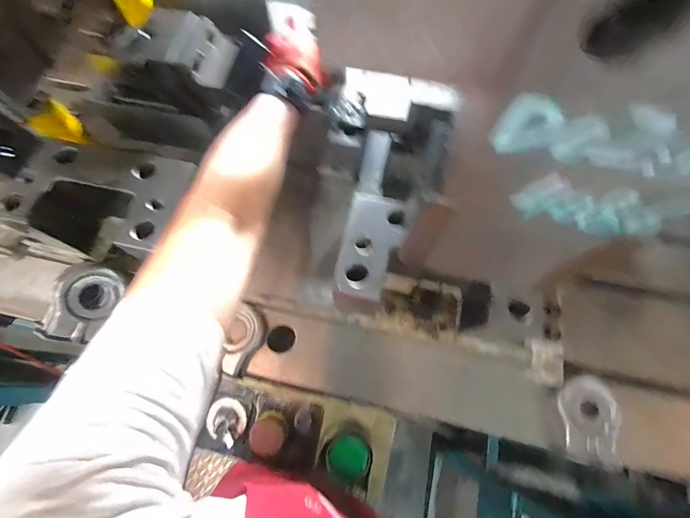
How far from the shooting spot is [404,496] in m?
1.074

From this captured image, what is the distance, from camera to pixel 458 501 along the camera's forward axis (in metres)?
1.196

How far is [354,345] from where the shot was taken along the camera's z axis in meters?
0.581

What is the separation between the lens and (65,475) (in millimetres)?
145

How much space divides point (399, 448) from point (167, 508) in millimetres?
1153

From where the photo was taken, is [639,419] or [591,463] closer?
[591,463]

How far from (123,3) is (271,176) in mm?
540

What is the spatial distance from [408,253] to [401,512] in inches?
44.89

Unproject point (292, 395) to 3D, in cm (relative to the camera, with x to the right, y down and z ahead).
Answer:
(-8.8, 23.0, 56.6)

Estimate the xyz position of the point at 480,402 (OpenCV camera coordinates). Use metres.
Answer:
(0.280, 0.297, 0.694)

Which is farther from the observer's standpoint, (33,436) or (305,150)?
(305,150)

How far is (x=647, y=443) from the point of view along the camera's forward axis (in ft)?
1.943

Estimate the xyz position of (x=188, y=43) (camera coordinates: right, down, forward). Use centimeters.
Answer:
(-21.3, -29.3, 45.5)

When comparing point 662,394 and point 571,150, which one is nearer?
point 571,150

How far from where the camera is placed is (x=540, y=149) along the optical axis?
127 mm

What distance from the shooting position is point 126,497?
0.154 meters

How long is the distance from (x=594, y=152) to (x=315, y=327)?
1.648 feet

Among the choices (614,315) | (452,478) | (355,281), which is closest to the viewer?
(355,281)

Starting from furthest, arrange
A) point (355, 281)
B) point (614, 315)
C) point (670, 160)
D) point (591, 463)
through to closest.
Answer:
point (614, 315) → point (591, 463) → point (355, 281) → point (670, 160)

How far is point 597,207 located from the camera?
152 mm

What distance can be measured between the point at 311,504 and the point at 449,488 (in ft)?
4.048

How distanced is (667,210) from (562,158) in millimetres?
62

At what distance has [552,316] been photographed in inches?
17.20
